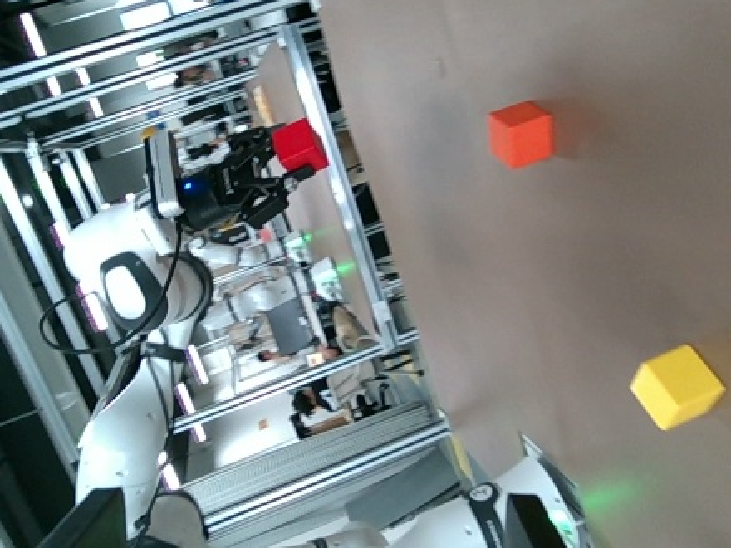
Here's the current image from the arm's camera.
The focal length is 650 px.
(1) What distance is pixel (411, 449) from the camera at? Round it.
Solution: approximately 173 centimeters
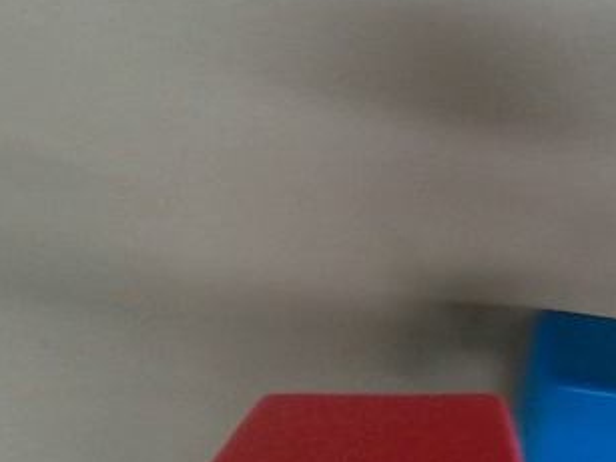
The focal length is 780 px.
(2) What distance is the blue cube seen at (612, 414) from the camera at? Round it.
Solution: approximately 22 centimeters
